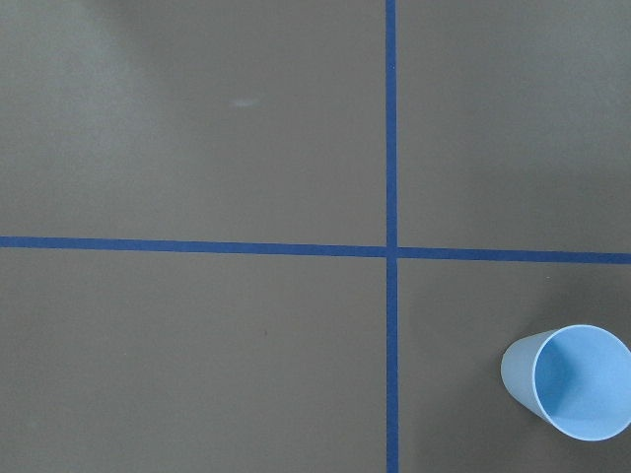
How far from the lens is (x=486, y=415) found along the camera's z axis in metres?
0.392

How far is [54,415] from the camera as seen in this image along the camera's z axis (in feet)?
1.282

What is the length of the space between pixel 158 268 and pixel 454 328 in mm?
270

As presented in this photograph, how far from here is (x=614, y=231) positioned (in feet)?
1.384

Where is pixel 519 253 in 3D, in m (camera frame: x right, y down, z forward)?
(0.186, 0.014, 0.418)

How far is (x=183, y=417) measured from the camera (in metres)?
0.391

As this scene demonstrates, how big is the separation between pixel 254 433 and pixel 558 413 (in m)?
0.252

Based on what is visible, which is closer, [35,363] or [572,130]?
[35,363]

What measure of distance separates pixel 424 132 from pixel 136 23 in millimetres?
306

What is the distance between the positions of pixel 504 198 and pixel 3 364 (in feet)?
1.551

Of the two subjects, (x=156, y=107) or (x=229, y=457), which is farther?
(x=156, y=107)

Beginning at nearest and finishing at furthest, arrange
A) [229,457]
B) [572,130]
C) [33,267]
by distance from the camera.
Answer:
1. [229,457]
2. [33,267]
3. [572,130]

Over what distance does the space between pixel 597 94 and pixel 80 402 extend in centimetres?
56.0

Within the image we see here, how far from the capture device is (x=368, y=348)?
40.2 centimetres

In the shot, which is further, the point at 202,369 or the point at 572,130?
the point at 572,130

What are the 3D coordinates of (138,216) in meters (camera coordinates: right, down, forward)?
(-0.163, -0.020, 0.421)

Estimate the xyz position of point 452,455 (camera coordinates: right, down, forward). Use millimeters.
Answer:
(115, 184, 386)

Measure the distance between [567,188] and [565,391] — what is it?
184mm

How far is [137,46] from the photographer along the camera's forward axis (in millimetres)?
452

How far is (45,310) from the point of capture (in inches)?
15.93

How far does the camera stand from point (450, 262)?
0.416 metres

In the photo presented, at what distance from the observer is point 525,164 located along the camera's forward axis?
1.424 ft

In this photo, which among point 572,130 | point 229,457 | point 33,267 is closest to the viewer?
point 229,457
